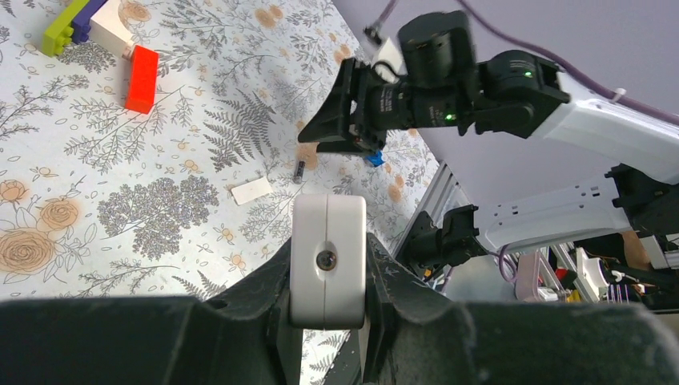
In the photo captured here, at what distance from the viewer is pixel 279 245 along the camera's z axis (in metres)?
0.478

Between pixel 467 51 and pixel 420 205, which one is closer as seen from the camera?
pixel 467 51

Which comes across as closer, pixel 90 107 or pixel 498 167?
pixel 90 107

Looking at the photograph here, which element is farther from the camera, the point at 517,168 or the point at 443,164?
the point at 443,164

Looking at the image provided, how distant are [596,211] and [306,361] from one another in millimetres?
430

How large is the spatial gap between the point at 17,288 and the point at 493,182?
889 millimetres

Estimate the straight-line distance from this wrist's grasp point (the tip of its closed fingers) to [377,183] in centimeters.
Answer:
53.3

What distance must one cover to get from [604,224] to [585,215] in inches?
0.97

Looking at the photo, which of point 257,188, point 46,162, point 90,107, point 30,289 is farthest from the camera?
point 257,188

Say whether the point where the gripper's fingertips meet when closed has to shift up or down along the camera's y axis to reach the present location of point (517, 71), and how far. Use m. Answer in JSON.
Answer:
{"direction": "up", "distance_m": 0.142}

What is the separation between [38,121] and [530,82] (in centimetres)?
48.1

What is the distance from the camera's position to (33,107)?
334 mm

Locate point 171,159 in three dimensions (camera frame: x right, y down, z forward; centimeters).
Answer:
(-20.4, -4.4, 41.2)

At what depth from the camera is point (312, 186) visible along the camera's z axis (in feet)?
1.818

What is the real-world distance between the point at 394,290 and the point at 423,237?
0.582m

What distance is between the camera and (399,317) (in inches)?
2.53

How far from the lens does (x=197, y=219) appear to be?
16.13 inches

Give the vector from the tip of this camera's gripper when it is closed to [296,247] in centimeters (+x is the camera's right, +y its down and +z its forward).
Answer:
(-1.0, -0.5, -5.7)

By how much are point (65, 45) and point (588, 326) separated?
49.7 centimetres

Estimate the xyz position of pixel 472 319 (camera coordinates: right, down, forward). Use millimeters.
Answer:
(15, 14, 38)

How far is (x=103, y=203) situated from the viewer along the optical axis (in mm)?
349

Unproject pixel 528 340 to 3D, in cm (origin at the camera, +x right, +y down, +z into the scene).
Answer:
(1.8, 1.3, 3.2)

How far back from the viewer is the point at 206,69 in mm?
487

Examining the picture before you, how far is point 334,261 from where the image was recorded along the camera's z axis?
90mm

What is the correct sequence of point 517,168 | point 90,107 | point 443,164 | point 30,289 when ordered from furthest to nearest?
1. point 443,164
2. point 517,168
3. point 90,107
4. point 30,289

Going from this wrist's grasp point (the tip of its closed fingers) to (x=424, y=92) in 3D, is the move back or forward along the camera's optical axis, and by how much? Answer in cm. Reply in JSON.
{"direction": "forward", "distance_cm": 22.9}

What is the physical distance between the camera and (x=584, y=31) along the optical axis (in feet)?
2.058
